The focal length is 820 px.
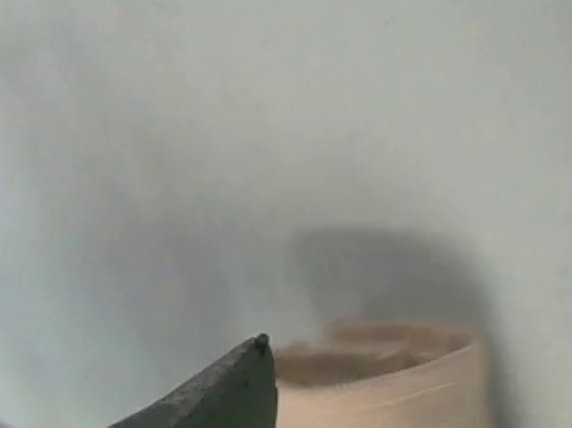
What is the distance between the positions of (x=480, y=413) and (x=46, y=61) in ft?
0.875

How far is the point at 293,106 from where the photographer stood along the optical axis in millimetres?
261

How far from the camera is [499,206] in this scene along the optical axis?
0.673ft

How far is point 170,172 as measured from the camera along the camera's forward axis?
1.111 ft

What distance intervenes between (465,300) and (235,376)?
0.391ft

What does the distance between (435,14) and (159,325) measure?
0.794 ft

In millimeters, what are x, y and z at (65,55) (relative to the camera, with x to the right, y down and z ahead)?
(-91, -67, 378)

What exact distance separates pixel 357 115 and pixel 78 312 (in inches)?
11.49

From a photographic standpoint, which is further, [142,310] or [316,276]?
[142,310]

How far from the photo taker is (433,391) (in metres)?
0.213

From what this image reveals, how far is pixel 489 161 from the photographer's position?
203 millimetres

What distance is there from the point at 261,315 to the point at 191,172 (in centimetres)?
6.1

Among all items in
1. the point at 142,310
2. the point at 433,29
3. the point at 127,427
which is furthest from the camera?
the point at 142,310

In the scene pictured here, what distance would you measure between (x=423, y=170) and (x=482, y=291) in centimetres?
3.7

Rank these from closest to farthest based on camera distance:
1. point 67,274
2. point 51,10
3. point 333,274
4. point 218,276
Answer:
point 333,274, point 218,276, point 51,10, point 67,274

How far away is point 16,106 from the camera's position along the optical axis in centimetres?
44.5

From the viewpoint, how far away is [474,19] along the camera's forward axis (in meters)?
0.193

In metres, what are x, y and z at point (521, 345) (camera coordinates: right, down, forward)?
(0.065, 0.036, 0.215)

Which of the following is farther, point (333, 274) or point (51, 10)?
point (51, 10)

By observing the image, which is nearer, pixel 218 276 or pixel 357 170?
pixel 357 170

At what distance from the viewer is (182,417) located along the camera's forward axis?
0.106m

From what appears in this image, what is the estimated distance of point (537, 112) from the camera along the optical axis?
0.187m

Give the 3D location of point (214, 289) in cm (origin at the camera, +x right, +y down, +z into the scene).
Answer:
(-2.8, 3.1, 34.5)
